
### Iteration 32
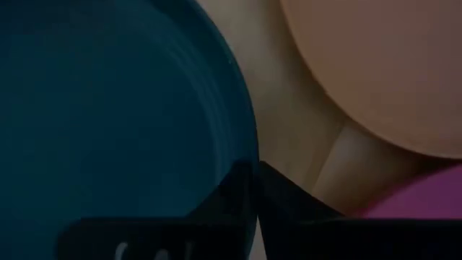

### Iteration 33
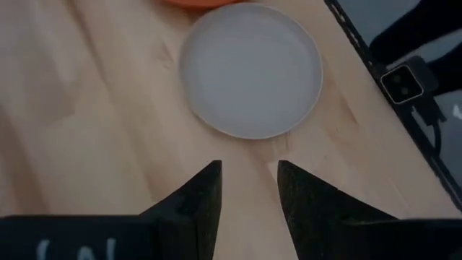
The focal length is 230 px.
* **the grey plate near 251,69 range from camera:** 12.8 in
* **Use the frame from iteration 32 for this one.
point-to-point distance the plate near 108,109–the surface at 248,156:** 3.0 in
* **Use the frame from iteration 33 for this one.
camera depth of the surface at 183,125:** 11.9 in
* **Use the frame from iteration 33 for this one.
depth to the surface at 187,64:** 12.6 in
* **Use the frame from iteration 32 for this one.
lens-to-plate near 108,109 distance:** 4.7 in
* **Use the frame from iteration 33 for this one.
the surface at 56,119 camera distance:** 11.4 in
